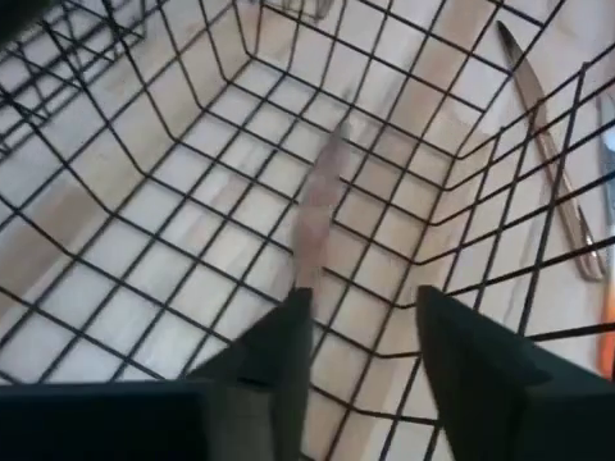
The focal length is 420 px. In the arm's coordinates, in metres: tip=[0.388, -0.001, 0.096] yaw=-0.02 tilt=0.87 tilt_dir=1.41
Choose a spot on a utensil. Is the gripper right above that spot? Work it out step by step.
Utensil: at (529, 88)
Spot straight below the gripper: (317, 381)
Offset right in the image ~ 0.161 m
Offset up in the image ~ 0.218 m
Image right, in the arm's axes = (cos(yaw), sin(yaw)) = (cos(-0.02), sin(-0.02)) = (1.000, -0.020)
Image up, in the arm's axes = (-sin(yaw), cos(yaw)) = (0.020, 1.000)
Move = offset right * image right + offset up * image up = 0.161 * (1.000, -0.020) + 0.218 * (0.020, 1.000) = (0.165, 0.215) m
Goal = tip + move = (0.388, -0.001) + (0.165, 0.215) = (0.553, 0.214) m
Length of the move = sqrt(0.165**2 + 0.215**2) = 0.271 m
Lined up (within 0.02 m)? 0.271 >= 0.02, so no
